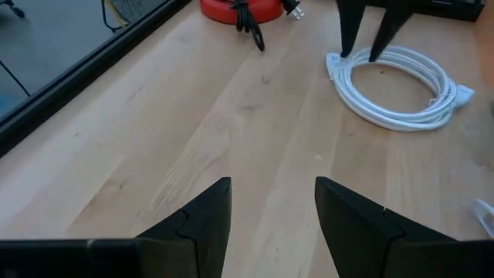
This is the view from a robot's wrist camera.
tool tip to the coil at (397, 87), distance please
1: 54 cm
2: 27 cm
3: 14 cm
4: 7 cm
2
